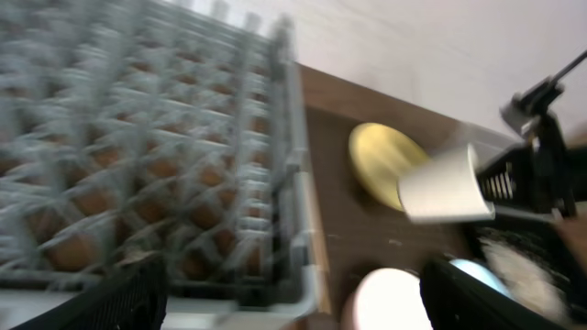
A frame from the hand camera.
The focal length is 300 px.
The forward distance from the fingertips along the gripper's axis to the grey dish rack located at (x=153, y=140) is twenty-five centimetres.
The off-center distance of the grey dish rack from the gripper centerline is seventeen centimetres to the left.
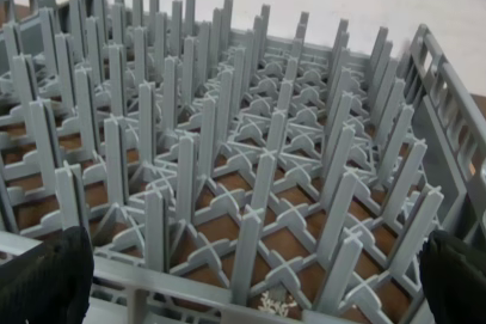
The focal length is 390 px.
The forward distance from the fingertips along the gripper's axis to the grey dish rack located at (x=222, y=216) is seventeen centimetres.
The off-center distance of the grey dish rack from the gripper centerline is three centimetres to the left.
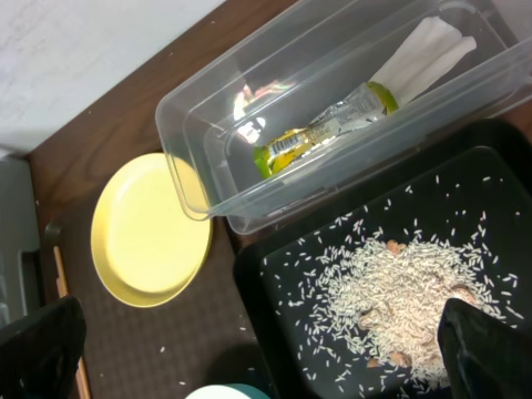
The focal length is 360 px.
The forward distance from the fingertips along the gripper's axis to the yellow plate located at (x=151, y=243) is thirty-one centimetres.
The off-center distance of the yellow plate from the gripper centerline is thirteen centimetres to the left.
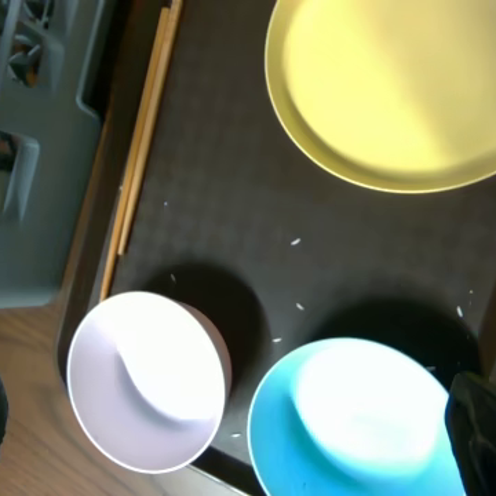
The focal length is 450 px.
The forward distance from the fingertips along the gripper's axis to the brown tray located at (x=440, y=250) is eighteen centimetres.
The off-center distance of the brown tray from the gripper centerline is thirteen centimetres to the right.
